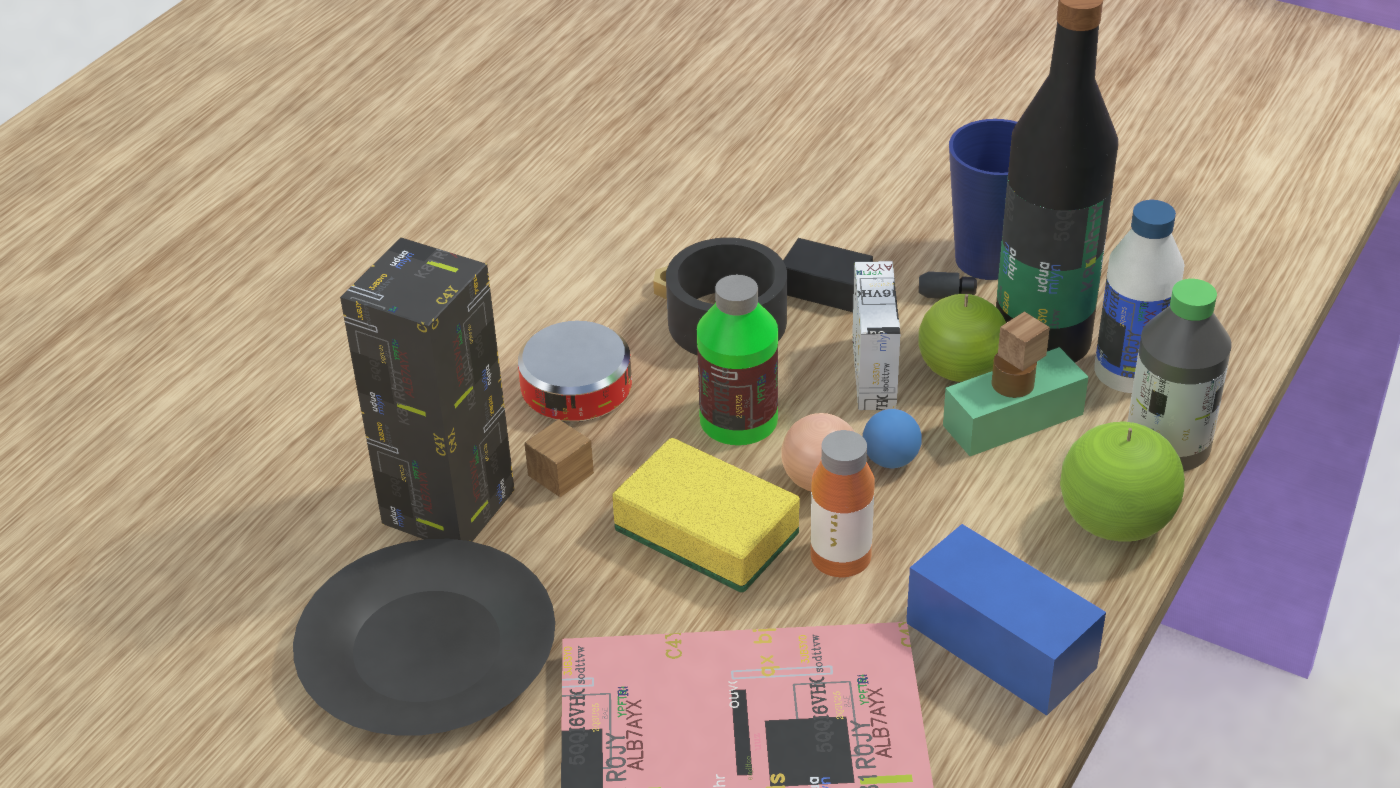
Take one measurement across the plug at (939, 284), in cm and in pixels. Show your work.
True span ≈ 4.5 cm
Edges: (919, 284), (976, 286)
Span in the image = √((976 − 919)² + (286 − 284)²) = 57 px
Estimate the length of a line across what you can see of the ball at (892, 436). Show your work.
True span ≈ 4.1 cm
Edges: (892, 409), (892, 467)
Span in the image = 467 − 409 = 58 px
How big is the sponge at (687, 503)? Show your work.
True span ≈ 11.8 cm
Edges: (631, 476), (782, 550)
Span in the image = √((782 − 631)² + (550 − 476)²) = 168 px
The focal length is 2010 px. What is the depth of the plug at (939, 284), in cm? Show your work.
Depth = focal length × true span / span in the image = 2010 × 4.5 / 57 = 158.7 cm
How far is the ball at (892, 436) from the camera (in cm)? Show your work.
Depth = focal length × true span / span in the image = 2010 × 4.1 / 58 = 142.1 cm
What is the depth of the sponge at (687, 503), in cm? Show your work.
Depth = focal length × true span / span in the image = 2010 × 11.8 / 168 = 141.2 cm
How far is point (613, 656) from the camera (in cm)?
131.2
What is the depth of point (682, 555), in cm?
138.5
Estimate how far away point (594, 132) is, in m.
1.792
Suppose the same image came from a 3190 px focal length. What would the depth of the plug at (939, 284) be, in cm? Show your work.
Depth = focal length × true span / span in the image = 3190 × 4.5 / 57 = 251.8 cm
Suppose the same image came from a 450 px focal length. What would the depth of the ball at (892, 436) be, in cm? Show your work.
Depth = focal length × true span / span in the image = 450 × 4.1 / 58 = 31.8 cm
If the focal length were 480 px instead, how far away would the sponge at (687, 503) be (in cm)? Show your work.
Depth = focal length × true span / span in the image = 480 × 11.8 / 168 = 33.7 cm
